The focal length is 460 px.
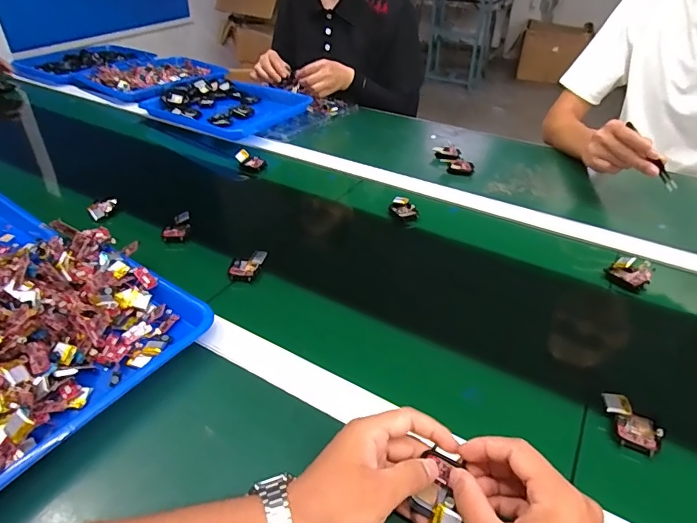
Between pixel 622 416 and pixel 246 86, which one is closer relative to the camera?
pixel 622 416

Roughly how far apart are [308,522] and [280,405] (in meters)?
0.135

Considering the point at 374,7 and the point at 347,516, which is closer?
the point at 347,516

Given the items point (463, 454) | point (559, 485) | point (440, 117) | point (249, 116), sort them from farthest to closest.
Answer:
point (440, 117) > point (249, 116) > point (463, 454) > point (559, 485)

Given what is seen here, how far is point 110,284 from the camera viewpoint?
19.54 inches

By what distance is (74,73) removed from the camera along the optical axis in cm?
112.5

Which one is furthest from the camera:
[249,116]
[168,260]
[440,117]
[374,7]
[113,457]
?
[440,117]

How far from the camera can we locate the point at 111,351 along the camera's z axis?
449mm

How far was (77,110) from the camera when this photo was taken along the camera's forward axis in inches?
47.72

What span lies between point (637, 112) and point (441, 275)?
0.492m

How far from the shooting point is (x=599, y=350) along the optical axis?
103.1 centimetres

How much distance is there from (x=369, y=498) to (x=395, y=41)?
1014mm

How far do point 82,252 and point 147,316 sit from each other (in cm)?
10.2

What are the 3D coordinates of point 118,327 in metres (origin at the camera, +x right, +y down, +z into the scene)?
(-0.241, 0.069, 0.474)

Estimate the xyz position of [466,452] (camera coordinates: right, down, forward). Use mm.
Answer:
(84, 136, 330)

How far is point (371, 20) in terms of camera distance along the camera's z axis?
40.84 inches

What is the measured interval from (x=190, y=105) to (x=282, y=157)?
295 mm

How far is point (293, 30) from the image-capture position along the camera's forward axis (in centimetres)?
117.3

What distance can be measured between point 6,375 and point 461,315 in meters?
0.678

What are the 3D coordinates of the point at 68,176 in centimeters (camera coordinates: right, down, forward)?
(-86.2, -26.2, 137.9)

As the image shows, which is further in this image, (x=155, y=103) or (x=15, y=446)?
(x=155, y=103)

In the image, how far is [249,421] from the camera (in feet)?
1.343

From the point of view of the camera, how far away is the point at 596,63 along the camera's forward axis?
35.32 inches
